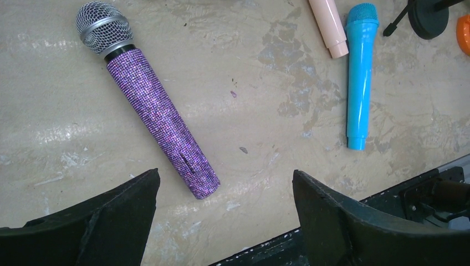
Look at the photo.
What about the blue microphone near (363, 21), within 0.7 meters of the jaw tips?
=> yes
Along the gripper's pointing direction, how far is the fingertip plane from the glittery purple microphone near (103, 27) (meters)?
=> I'd say 0.148 meters.
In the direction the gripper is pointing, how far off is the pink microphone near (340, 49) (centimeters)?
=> Roughly 26.9 centimeters ahead of the tips.
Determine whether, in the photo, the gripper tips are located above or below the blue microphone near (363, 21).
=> In the photo, the gripper tips are below the blue microphone near (363, 21).
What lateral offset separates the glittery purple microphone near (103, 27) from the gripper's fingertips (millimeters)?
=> Best guess: 122 millimeters to the left.
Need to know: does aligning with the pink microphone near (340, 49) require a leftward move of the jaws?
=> no
